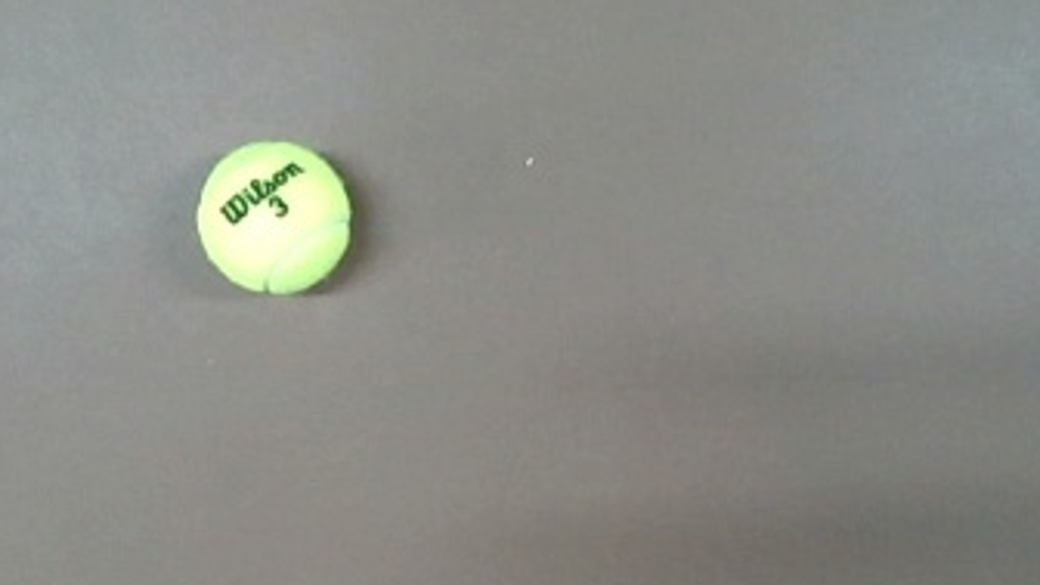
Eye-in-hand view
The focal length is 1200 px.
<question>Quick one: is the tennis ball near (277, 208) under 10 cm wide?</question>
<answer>Yes.</answer>
